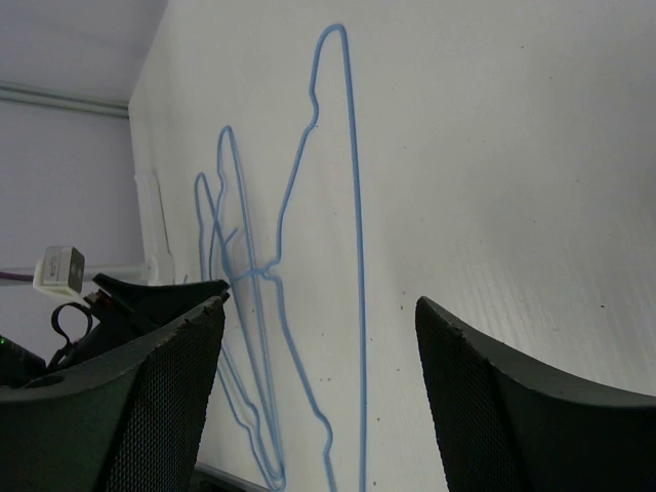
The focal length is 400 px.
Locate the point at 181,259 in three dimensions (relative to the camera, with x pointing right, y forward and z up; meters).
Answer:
(-0.226, 0.620, -0.016)

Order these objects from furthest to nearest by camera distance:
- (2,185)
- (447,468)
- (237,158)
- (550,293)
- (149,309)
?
(2,185), (237,158), (149,309), (550,293), (447,468)

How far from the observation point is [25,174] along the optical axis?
0.773 metres

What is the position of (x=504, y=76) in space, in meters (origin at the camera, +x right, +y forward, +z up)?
(0.093, 0.209, 0.091)

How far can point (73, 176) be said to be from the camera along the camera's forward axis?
2.692 ft

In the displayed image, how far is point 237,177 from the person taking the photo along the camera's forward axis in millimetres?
453

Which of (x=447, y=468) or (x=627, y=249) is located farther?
(x=627, y=249)

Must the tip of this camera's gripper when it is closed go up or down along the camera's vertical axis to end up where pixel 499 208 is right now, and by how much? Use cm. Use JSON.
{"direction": "up", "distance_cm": 4.2}

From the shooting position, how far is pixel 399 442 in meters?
0.278

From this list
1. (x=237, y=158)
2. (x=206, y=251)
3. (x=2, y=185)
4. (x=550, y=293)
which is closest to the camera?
(x=550, y=293)

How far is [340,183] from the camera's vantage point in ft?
1.040

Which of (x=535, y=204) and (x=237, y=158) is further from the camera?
(x=237, y=158)

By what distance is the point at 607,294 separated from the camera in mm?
176

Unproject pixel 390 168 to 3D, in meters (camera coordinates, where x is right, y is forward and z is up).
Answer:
(0.042, 0.275, 0.055)

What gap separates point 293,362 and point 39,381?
0.317 metres

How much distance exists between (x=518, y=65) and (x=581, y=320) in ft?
0.427

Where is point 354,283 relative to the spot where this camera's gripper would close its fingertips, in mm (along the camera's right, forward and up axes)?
(24, 159, -6)

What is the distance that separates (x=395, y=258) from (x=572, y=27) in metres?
0.157

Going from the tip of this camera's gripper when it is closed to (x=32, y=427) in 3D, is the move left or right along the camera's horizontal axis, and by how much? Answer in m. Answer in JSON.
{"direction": "left", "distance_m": 0.034}

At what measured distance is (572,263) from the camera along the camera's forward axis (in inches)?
7.35

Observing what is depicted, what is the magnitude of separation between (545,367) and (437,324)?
3.8 cm

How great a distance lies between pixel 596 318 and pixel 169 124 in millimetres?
645

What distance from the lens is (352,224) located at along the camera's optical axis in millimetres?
308

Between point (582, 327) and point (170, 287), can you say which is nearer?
point (582, 327)

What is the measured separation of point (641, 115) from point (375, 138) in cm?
15.5

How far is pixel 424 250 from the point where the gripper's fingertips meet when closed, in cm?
12.6

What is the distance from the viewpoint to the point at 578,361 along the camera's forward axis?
186mm
